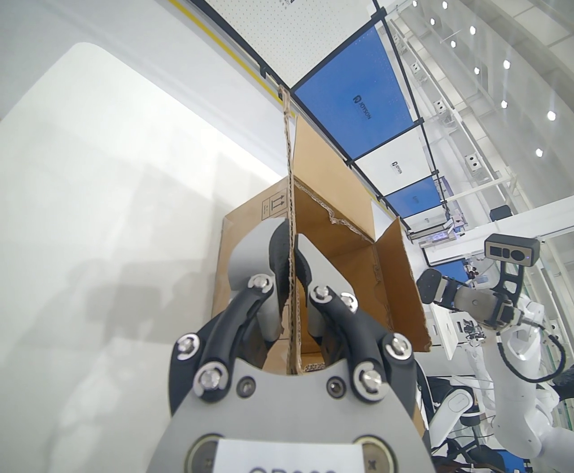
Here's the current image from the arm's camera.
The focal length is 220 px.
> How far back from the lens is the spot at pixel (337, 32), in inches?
That's 69.1 in.
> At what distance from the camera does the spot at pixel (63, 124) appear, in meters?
It's roughly 0.232 m from the lens.
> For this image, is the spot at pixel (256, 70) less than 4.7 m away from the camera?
Yes
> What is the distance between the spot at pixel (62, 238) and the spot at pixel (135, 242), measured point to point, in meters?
Best guess: 0.068 m.
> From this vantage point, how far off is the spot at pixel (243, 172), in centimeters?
That's 46.5 cm.
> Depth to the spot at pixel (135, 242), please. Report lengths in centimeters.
Maybe 26.1 cm.
